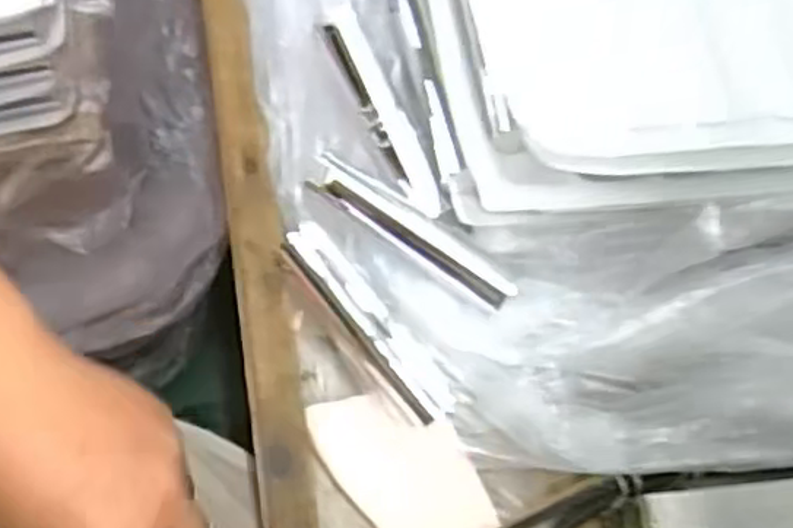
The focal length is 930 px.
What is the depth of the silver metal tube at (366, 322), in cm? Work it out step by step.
Endpoints: (288, 231), (433, 422)
True span ≈ 9.4 cm
Apparent span = √((433 − 288)² + (422 − 231)²) = 240 px
Distance from the camera = focal length × true span ÷ apparent span = 930 × 9.4 ÷ 240 = 36.4 cm
